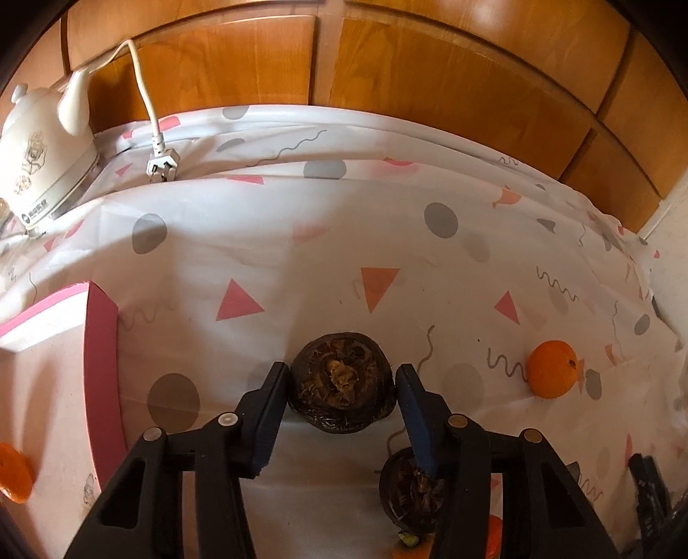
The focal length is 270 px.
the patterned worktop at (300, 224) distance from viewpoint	167 mm
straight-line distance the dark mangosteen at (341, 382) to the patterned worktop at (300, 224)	109 mm
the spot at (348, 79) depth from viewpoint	210 mm
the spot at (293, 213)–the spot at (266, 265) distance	42 mm
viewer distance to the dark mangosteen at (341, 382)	100 mm
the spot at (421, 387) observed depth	93 mm
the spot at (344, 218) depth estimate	174 mm
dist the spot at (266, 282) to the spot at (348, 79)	239 mm
